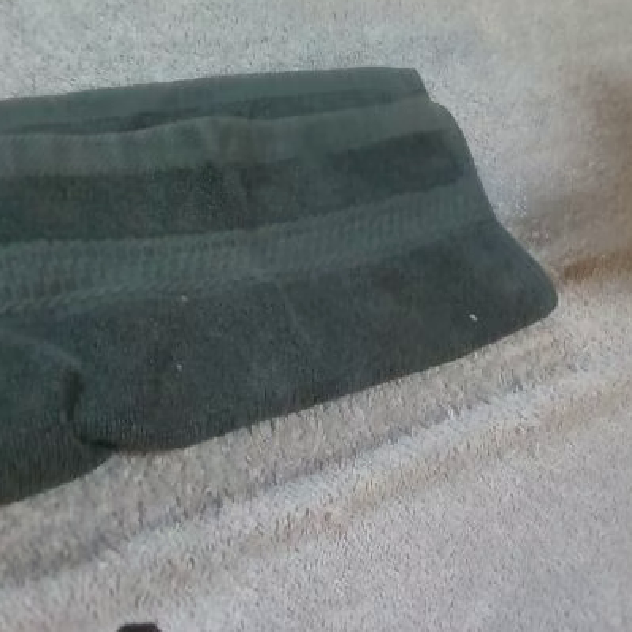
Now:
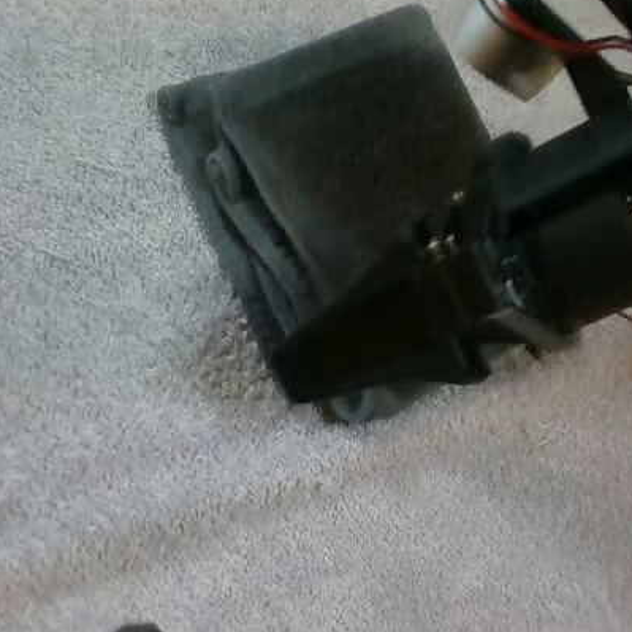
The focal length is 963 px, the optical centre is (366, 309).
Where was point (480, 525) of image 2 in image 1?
[491, 551]
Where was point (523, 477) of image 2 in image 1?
[533, 502]
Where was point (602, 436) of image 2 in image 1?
[611, 458]
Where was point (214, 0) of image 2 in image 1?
[215, 33]
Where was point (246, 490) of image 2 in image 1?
[254, 521]
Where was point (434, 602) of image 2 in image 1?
[446, 631]
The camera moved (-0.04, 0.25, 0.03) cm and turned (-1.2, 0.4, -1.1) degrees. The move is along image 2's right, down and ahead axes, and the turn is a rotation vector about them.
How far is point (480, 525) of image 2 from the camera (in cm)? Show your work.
Match in image 1: (491, 551)
Lens distortion: small
Corrected for the turn = (491, 551) rotated by (1.2, -0.4, 1.1) degrees = (479, 532)
Shift in y = 532 − 525 = 7 px, too small to triangulate
Estimated depth ≈ 33.9 cm
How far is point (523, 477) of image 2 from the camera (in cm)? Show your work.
Match in image 1: (533, 502)
Lens distortion: small
Corrected for the turn = (533, 502) rotated by (1.2, -0.4, 1.1) degrees = (522, 484)
Shift in y = 484 − 477 = 7 px, too small to triangulate
Estimated depth ≈ 35.7 cm
